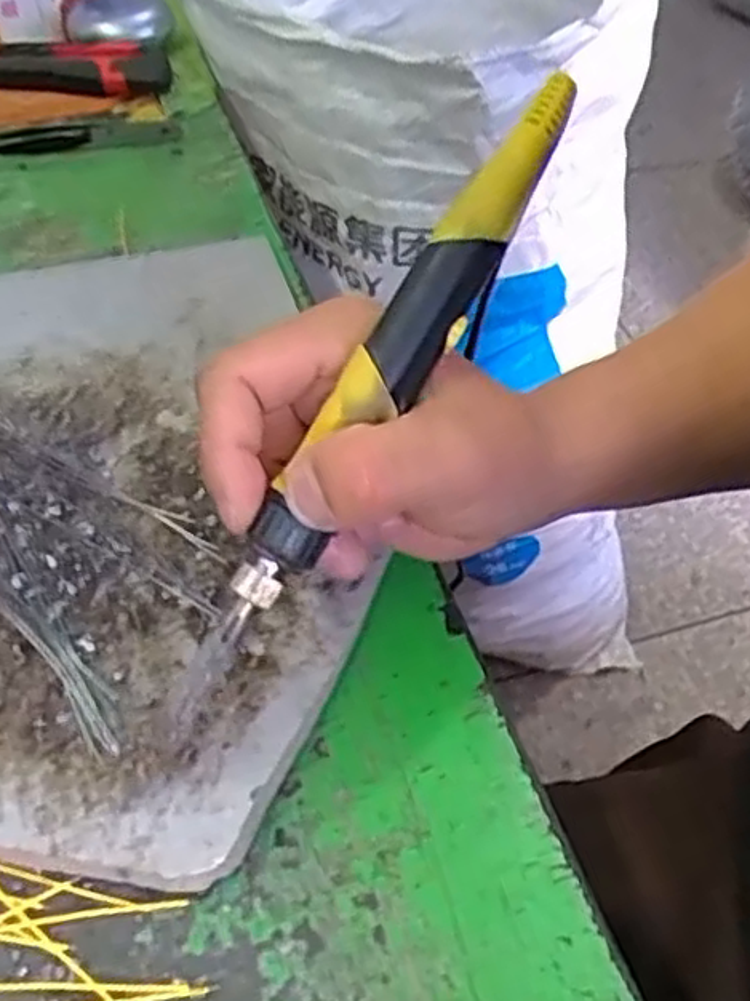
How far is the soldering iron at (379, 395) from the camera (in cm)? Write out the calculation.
Opposite edges: (575, 95), (171, 720)
Real size across the line of sight: about 18.9 cm
Size in the image = sqrt((575 - 171)^2 + (720 - 95)^2) = 744 px
Focal length: about 970 px
Depth = focal length * real size / size in the image = 970 * 18.9 / 744 = 24.6 cm
